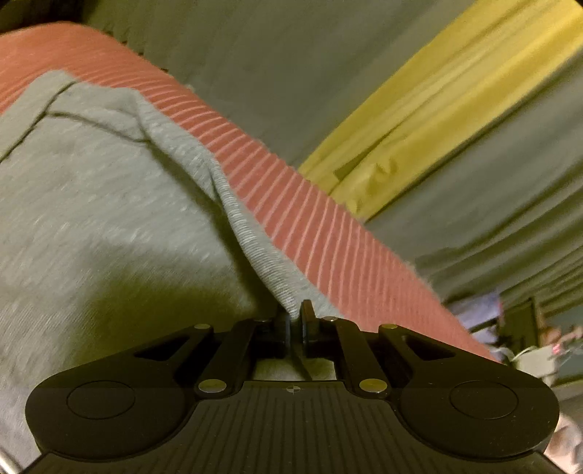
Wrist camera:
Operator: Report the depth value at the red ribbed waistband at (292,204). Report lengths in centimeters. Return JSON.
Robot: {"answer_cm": 24.7}
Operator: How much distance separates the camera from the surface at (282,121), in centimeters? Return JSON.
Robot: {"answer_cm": 86.7}
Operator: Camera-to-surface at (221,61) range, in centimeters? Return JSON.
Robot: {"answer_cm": 74.0}
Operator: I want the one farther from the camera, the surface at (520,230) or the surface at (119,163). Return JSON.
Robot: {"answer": "surface at (520,230)"}
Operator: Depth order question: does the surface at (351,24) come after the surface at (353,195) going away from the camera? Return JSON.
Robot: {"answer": false}
